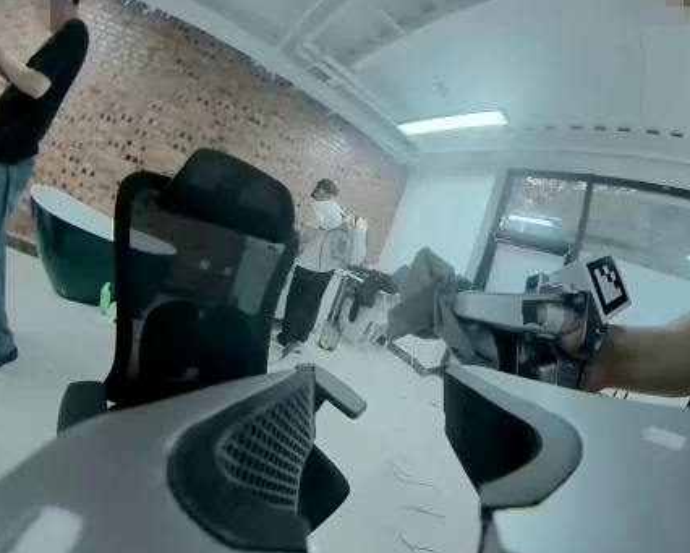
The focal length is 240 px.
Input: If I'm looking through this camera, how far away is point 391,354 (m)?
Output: Roughly 2.979m from the viewpoint.
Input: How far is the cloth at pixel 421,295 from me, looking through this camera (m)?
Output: That's 0.225m.
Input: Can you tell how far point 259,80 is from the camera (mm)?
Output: Point 259,80 sits about 2000mm away.
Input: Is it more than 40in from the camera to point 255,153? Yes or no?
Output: Yes
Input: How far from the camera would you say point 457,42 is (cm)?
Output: I'd estimate 131.0cm.
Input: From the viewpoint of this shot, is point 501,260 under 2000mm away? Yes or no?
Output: No
